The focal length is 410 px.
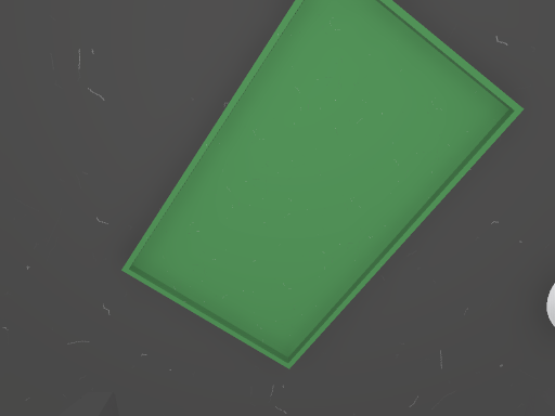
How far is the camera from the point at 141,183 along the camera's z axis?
360 mm

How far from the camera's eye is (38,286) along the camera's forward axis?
399 millimetres

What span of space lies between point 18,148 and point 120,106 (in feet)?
0.324

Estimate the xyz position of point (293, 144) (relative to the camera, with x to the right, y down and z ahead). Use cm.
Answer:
(1.3, -5.2, 34.1)

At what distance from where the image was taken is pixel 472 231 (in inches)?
14.39

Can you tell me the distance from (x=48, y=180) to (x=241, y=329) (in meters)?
0.222

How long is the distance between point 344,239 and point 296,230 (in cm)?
4.4

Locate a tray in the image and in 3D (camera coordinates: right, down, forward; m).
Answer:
(319, 172), at (0.035, -0.030, 0.348)

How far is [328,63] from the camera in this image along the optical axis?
0.318 meters

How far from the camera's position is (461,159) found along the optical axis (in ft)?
1.118

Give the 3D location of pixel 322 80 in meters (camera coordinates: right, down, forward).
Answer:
(0.035, -0.099, 0.323)

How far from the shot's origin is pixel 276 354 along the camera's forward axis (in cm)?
40.7

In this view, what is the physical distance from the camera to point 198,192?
14.07 inches

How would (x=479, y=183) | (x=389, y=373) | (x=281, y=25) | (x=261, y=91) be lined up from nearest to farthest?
(x=281, y=25), (x=261, y=91), (x=479, y=183), (x=389, y=373)

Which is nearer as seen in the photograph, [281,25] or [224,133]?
[281,25]

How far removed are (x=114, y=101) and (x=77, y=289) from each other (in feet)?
0.613

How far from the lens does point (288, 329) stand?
0.404 meters

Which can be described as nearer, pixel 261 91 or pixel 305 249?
pixel 261 91
